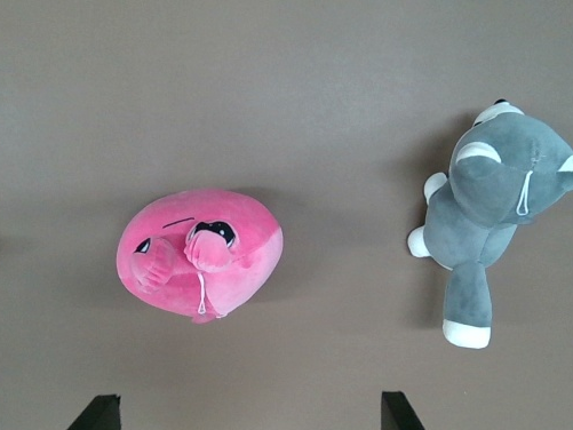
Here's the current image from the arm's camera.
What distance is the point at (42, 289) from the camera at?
59.4cm.
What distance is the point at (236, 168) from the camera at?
57.3cm.
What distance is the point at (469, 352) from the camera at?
62.2cm.
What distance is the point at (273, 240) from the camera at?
49.4cm.
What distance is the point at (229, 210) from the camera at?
46.3cm.
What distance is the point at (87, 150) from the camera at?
56.5cm.
